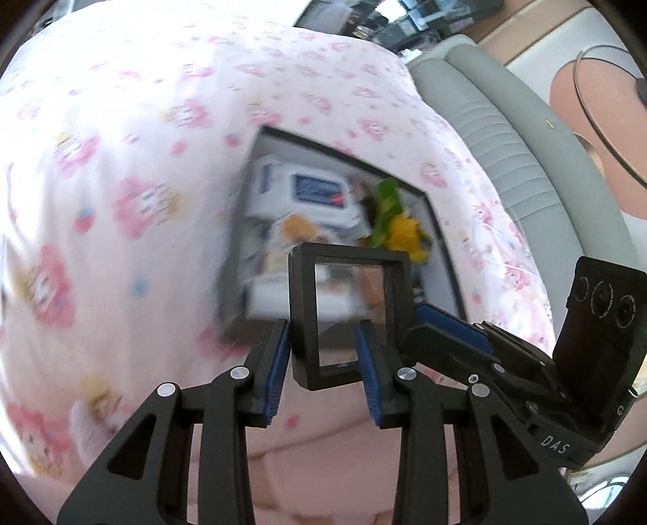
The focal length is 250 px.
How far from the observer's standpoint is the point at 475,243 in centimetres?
49.5

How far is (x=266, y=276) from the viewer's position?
247mm

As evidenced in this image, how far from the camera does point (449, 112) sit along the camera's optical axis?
0.747m

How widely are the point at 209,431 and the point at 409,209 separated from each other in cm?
43.0

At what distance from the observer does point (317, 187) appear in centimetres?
30.6

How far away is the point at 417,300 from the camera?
1.160 ft

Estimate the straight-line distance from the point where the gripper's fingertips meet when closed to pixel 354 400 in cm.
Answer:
21.4

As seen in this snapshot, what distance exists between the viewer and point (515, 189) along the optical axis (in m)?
0.564

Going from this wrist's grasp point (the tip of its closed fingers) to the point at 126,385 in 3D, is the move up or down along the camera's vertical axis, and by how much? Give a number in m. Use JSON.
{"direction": "down", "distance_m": 0.078}

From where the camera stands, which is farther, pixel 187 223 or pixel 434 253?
pixel 434 253

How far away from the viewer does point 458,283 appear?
1.042ft

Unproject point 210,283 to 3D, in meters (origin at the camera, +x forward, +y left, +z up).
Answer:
(0.249, 0.119, -0.019)

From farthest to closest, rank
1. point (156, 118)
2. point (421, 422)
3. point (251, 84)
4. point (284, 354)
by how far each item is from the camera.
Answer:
point (251, 84) > point (156, 118) > point (284, 354) > point (421, 422)

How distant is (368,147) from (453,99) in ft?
2.103

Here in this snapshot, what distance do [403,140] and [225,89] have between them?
0.435 meters

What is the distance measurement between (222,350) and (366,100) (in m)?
0.697

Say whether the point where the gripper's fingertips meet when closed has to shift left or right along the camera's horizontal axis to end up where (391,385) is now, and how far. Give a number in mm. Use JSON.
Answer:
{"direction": "right", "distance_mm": 23}

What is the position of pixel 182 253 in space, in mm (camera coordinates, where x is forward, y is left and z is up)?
(242, 152, 14)

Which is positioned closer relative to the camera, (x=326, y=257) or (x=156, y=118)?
(x=326, y=257)

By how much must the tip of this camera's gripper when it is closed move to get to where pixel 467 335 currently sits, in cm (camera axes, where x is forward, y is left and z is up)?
(0.6, -9.4, -1.0)

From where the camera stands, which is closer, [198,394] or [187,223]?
[198,394]

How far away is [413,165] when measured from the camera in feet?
1.700

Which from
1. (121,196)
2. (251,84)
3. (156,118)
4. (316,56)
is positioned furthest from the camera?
(316,56)

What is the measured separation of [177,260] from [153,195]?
92mm

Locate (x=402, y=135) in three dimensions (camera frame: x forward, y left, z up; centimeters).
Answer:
(55.9, -20.8, 34.0)

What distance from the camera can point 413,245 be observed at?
33.6 centimetres

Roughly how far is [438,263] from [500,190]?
0.502 meters
